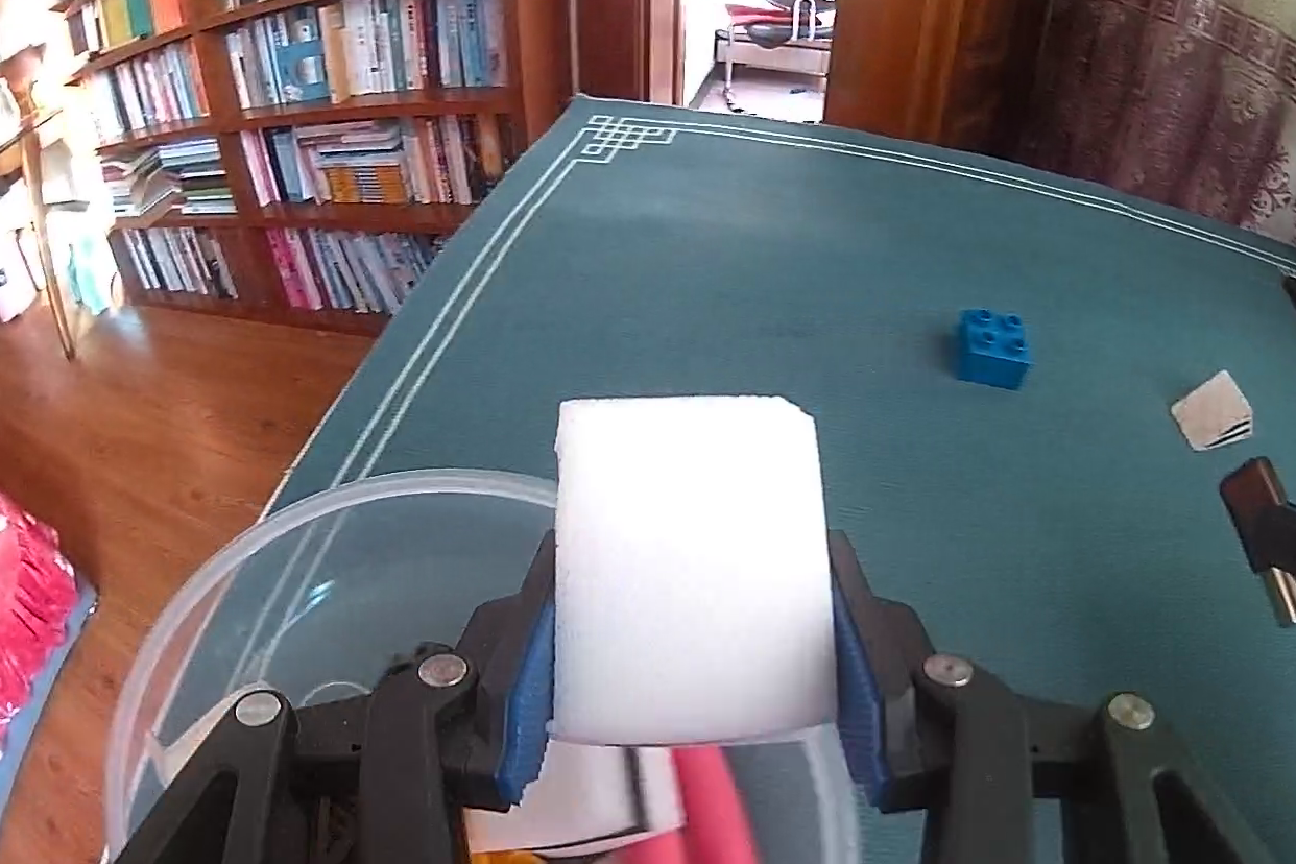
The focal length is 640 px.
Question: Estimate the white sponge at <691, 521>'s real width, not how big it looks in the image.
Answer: 4.3 cm or so.

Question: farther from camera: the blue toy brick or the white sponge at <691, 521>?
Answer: I think the blue toy brick.

